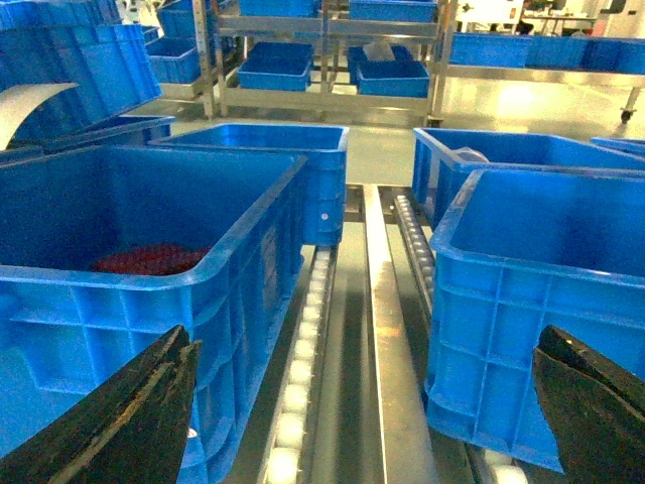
the box at (544, 292)–the spot at (107, 351) distance	26.7 centimeters
farther from viewpoint the box at (544, 292) vs the spot at (111, 325)	the box at (544, 292)
estimated 3D distance, the spot at (111, 215) to the spot at (95, 439)	64.9 centimeters
the spot at (111, 215) depth estimate	63.3 centimeters
